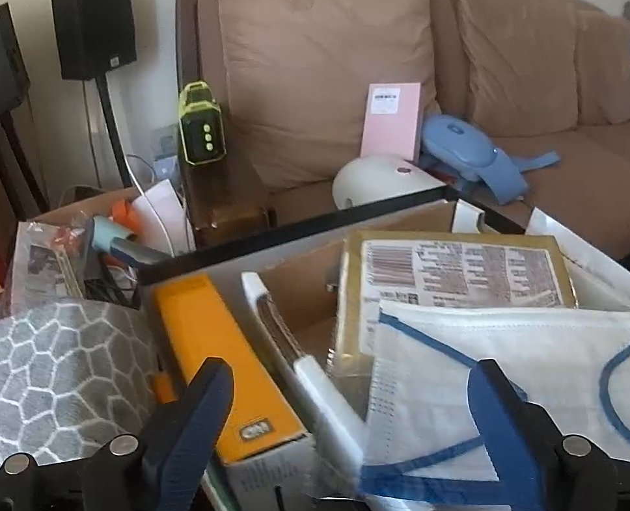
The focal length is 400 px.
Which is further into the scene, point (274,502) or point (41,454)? point (41,454)
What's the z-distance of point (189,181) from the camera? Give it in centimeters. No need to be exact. 53 cm
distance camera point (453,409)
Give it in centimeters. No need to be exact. 15 cm
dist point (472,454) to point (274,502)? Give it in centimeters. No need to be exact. 10 cm
